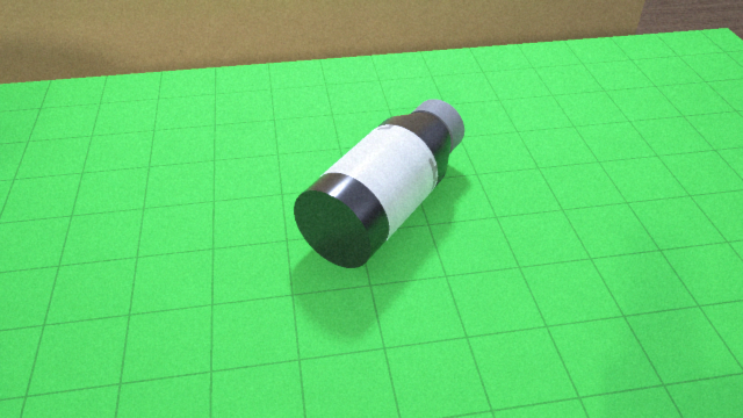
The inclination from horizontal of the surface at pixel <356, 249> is 90°.
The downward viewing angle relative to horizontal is 41°.
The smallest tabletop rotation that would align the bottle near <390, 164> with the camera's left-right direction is 57°.
